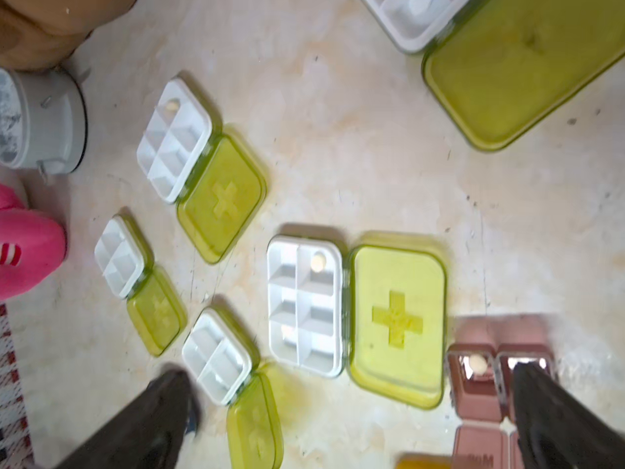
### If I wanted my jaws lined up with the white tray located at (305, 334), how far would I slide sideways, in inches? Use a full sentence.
The side-to-side move that centers the gripper on the white tray located at (305, 334) is 1.2 in left.

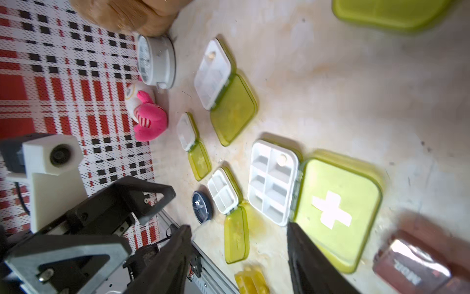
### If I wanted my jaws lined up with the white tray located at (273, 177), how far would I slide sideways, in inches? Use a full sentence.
The side-to-side move that centers the gripper on the white tray located at (273, 177) is 1.7 in right.

